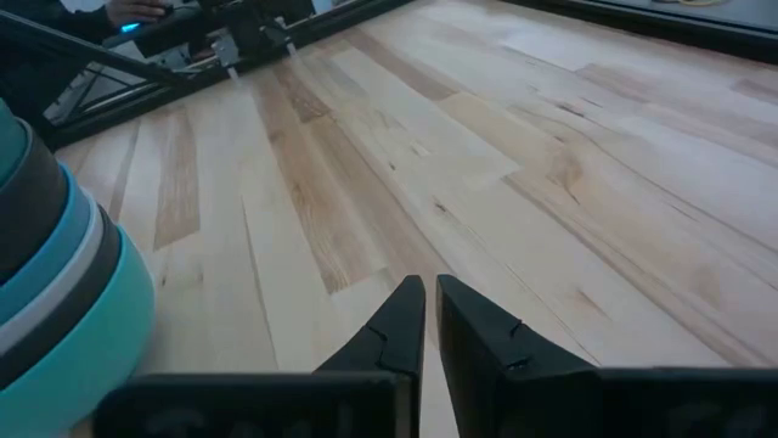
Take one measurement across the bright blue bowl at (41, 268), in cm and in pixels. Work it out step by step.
Actual size ~ 7.1 cm
Opposite edges: (14, 316), (79, 188)
Apparent size = sqrt((79 - 14)**2 + (316 - 188)**2) = 144 px
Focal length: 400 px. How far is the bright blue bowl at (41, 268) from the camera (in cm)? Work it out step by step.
Distance from the camera = focal length * actual size / apparent size = 400 * 7.1 / 144 = 19.7 cm
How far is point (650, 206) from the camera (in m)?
0.253
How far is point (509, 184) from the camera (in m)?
0.302
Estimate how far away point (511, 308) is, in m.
0.227
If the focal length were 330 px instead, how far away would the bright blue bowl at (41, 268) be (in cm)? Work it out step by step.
Distance from the camera = focal length * actual size / apparent size = 330 * 7.1 / 144 = 16.3 cm
